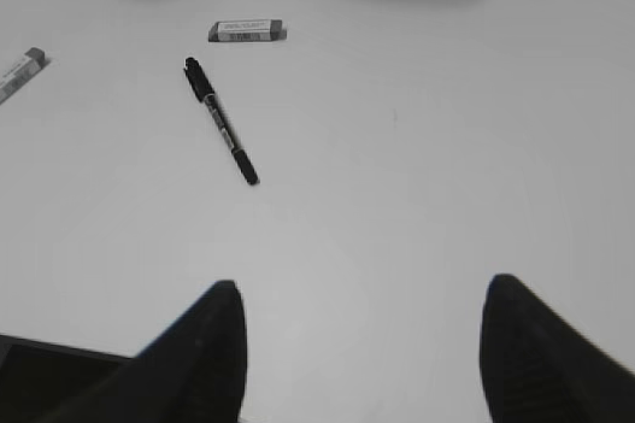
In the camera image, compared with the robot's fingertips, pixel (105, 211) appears higher.
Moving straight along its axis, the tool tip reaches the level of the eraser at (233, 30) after 42.0 centimeters.
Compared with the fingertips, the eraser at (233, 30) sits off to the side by 10.4 centimeters to the left.
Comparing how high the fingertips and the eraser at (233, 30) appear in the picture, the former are lower.
